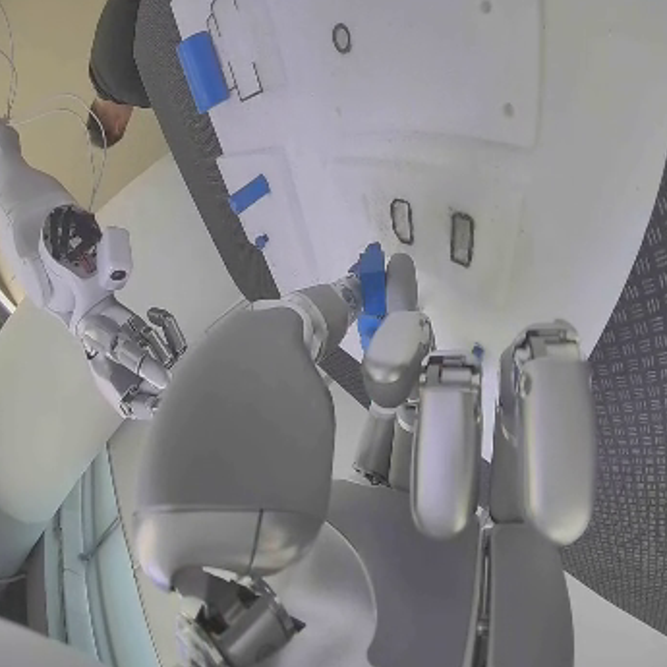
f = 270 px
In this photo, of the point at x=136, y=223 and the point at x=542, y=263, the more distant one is the point at x=136, y=223.
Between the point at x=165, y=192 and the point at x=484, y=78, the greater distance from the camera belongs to the point at x=165, y=192.
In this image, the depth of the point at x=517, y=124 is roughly 6.7 centimeters.
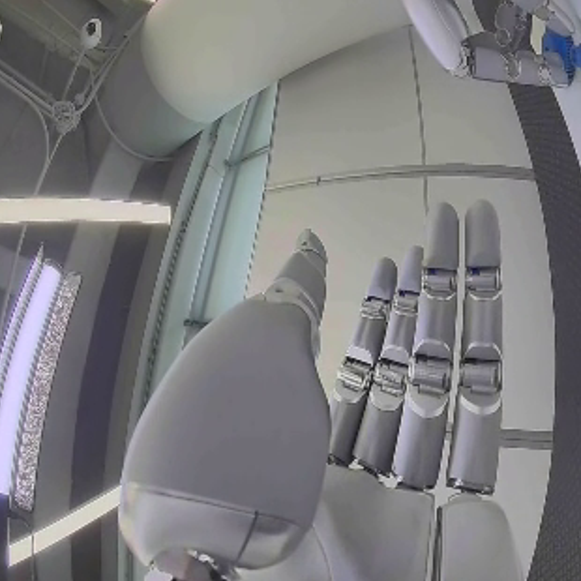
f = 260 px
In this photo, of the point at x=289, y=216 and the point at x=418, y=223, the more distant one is the point at x=289, y=216.
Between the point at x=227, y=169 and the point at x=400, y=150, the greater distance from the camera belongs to the point at x=227, y=169.
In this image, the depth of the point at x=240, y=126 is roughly 216.4 centimeters.
